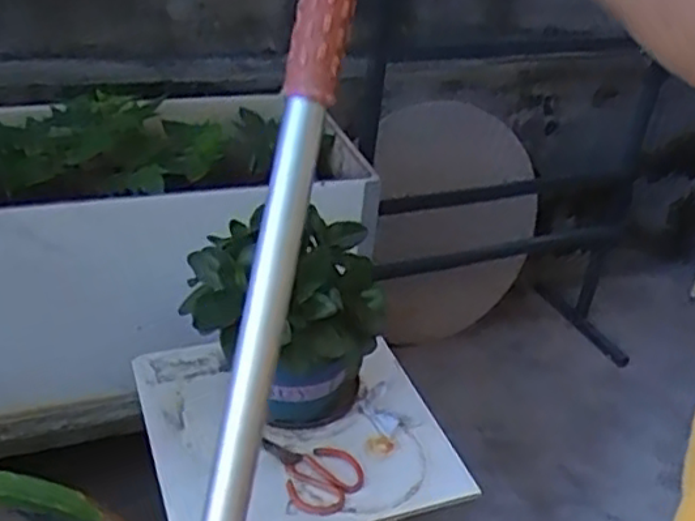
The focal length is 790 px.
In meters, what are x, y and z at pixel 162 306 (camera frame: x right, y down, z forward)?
(-0.327, 0.081, 1.415)

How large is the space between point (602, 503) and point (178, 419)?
3.071 feet

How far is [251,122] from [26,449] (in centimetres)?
73.6

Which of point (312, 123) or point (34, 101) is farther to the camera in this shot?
point (34, 101)

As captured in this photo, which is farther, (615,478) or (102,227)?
(615,478)

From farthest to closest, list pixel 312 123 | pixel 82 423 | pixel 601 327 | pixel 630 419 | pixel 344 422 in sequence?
pixel 601 327 → pixel 630 419 → pixel 82 423 → pixel 344 422 → pixel 312 123

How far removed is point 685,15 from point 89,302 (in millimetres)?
1131

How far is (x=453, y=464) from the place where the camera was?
1129mm

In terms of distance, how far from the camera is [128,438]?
1498mm

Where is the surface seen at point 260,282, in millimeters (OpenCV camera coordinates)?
(-44, 11, 405)

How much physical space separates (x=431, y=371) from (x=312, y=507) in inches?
36.87

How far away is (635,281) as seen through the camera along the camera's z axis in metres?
2.294

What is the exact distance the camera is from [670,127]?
2.022 meters

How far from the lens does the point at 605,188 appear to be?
7.382 ft

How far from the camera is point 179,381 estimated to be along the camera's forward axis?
4.039 feet

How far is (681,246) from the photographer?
2.346m

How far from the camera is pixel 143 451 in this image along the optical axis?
59.25 inches

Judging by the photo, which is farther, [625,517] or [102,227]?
[625,517]

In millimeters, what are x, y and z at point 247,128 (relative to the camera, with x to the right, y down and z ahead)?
(-197, -260, 1570)

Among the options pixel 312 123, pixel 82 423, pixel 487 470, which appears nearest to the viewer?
pixel 312 123

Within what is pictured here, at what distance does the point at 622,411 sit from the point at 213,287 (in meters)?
1.223

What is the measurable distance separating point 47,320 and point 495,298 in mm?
1158

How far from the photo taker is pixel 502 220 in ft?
6.347
